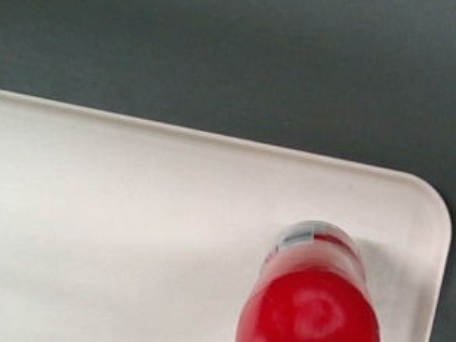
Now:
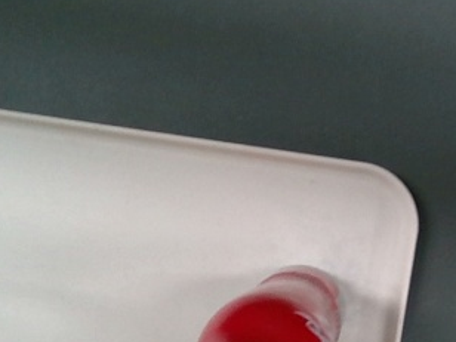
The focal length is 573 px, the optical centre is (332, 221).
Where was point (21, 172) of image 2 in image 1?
[74, 161]
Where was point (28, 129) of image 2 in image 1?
[84, 120]
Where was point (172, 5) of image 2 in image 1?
[229, 11]
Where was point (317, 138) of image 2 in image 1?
[359, 145]
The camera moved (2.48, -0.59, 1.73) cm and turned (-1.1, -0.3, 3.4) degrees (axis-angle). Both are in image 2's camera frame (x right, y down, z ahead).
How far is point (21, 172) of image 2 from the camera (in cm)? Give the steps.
Match in image 1: (74, 161)
Lens distortion: small
Corrected for the turn = (74, 161) rotated by (1.1, 0.3, -3.4) degrees = (74, 165)
Shift in x = 74 - 21 = 53 px
Pixels from centre = 74 - 332 = -258 px
Depth = (focal length * move right - pixels from centre * move ahead) / shift = (573 * 2.48 - (-258) * 1.73) / 53 = (1421.04 - (-446.34)) / 53 = 1867.38 / 53 = 35.2 cm
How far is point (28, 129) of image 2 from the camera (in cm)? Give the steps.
Match in image 1: (84, 120)
Lens distortion: small
Corrected for the turn = (84, 120) rotated by (1.1, 0.3, -3.4) degrees = (81, 124)
Shift in x = 81 - 28 = 53 px
Pixels from centre = 81 - 332 = -251 px
Depth = (focal length * move right - pixels from centre * move ahead) / shift = (573 * 2.48 - (-251) * 1.73) / 53 = (1421.04 - (-434.23)) / 53 = 1855.27 / 53 = 35.0 cm
